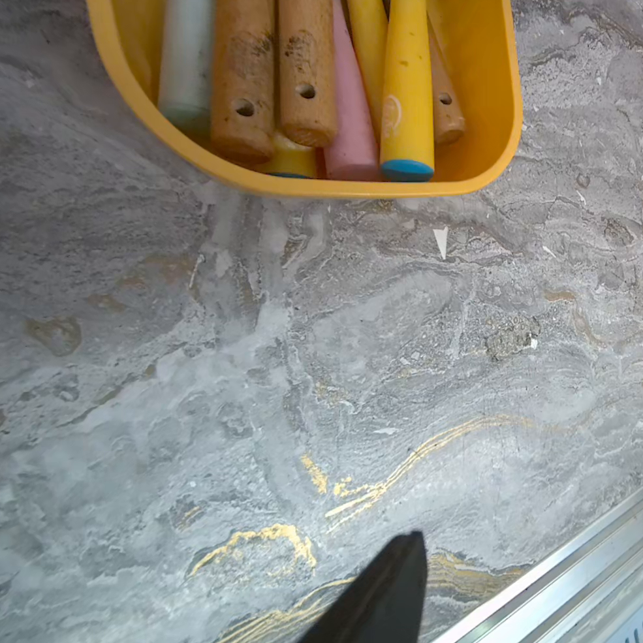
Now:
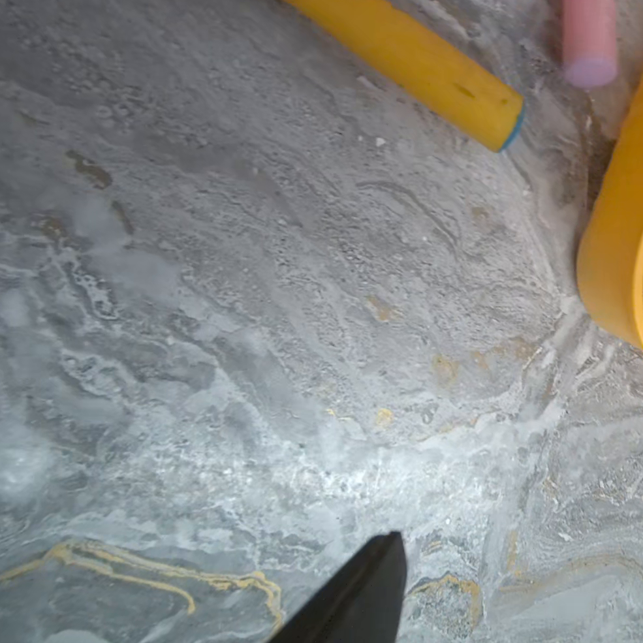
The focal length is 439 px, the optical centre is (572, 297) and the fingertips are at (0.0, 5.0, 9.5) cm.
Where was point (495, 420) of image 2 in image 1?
[185, 357]
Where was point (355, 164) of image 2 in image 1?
out of view
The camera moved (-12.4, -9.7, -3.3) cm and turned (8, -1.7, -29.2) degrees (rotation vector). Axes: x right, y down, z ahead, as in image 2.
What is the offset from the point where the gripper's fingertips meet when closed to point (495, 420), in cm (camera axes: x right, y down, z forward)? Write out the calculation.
Match in image 1: (185, 357)
Lens distortion: small
With the camera's turn undone = (185, 357) rotated by (-8, 1.7, 29.2) degrees = (212, 225)
Parallax in x = 212 − 495 = -283 px
Pixels from centre = 212 − 572 = -360 px
Depth = (focal length × move right − pixels from centre × move ahead) / parallax = (439 × (-12.4) − (-360) × (-3.3)) / (-283) = (-5443.6 − 1188) / (-283) = -6631.6 / (-283) = 23.4 cm
Right of the camera ≈ -4.1 cm
Down from the camera ≈ 6.1 cm
Offset = (right, down, depth) − fingertips = (-4.1, 6.1, 23.4) − (0.0, 5.0, 9.5) = (-4.1, 1.1, 13.9) cm
Would closing now pinch that exact spot? no
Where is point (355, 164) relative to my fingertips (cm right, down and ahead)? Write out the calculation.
Match in image 1: out of view, so can't triangulate
Depth ≈ 18.0 cm
Right of the camera ≈ -8.9 cm
Down from the camera ≈ -5.1 cm
Offset = (right, down, depth) − fingertips = (-8.9, -5.1, 18.0) − (0.0, 5.0, 9.5) = (-8.9, -10.1, 8.5) cm
Would closing now pinch that exact spot? no
